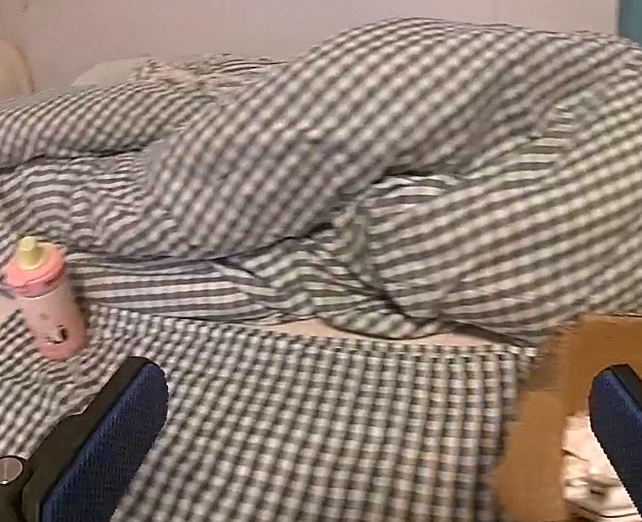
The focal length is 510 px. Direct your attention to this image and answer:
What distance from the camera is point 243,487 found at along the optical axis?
0.439 meters

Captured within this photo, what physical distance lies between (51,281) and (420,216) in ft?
1.484

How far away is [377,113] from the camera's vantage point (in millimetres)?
503

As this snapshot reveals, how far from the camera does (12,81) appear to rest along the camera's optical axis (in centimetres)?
154.0

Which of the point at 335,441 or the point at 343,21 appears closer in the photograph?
the point at 335,441

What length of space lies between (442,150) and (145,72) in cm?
81.8

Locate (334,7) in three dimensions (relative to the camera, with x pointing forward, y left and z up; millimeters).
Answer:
(1255, -23, 682)

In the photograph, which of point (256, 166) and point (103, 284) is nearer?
point (256, 166)

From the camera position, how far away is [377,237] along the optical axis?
0.546m

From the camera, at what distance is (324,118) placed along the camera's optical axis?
512 mm

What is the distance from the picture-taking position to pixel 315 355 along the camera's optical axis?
1.929 feet

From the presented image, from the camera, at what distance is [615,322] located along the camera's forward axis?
1.132ft

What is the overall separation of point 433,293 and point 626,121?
0.296 metres

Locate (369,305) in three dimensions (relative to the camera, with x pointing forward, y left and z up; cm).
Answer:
(62.8, -6.0, -5.5)

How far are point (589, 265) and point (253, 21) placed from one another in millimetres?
1198

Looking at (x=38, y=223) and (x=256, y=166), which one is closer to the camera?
(x=256, y=166)

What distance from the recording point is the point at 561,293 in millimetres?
479

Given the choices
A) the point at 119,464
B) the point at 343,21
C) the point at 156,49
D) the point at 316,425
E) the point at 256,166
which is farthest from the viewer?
the point at 156,49

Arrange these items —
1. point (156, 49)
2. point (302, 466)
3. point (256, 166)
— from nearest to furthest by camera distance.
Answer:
point (302, 466), point (256, 166), point (156, 49)

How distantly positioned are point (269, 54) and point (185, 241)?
0.948 m

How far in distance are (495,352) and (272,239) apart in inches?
11.34

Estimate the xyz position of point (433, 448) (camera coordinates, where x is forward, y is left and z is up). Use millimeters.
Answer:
(452, -102, -179)

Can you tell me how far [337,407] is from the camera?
0.515 meters
